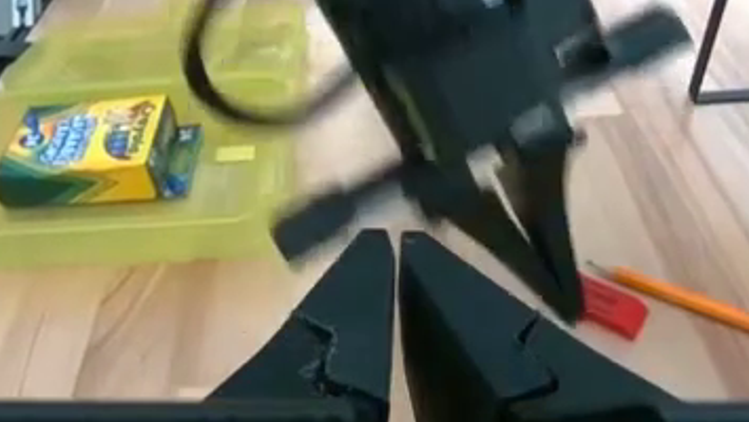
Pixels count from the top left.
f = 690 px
If the robot moves its gripper to the right, does the gripper move away from the orange pencil seen at [680, 296]? Answer: no
Moving left or right — which one takes the gripper away from the red eraser seen at [615, 307]? Answer: left
